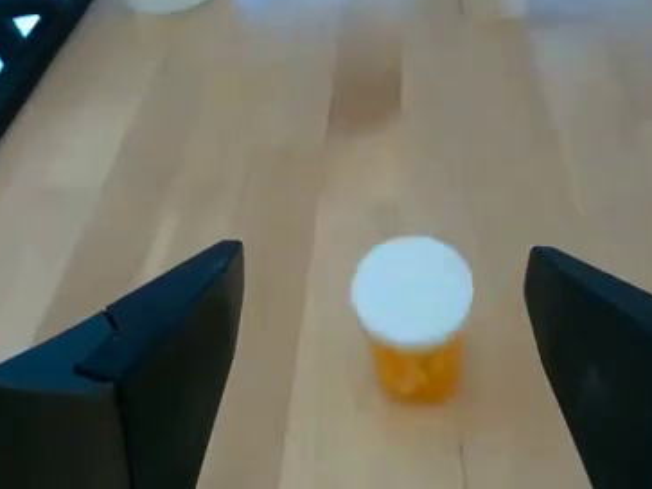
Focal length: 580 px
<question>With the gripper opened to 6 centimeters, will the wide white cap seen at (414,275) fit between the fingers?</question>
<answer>yes</answer>
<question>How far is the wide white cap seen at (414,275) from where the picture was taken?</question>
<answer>Estimated at 22.1 centimeters.</answer>
